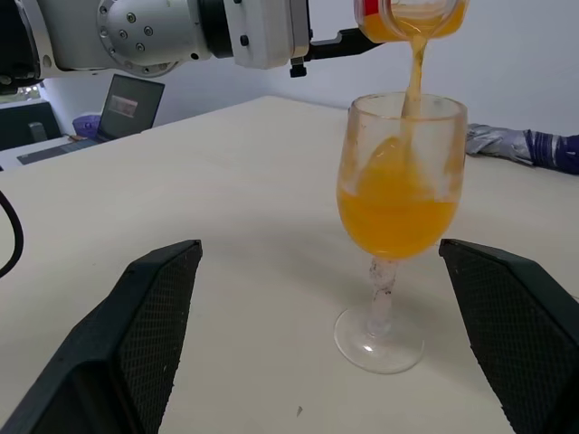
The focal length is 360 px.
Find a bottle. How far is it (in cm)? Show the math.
Position in the image: (384, 20)
Edge pixels: (357, 21), (462, 21)
Span in the image = 462 - 357 = 105 px
Real span ≈ 6.0 cm
Depth = focal length · real span / span in the image = 360 · 6.0 / 105 = 20.6 cm
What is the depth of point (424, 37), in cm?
19.7
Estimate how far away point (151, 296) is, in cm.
7.0
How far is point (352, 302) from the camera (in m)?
0.314
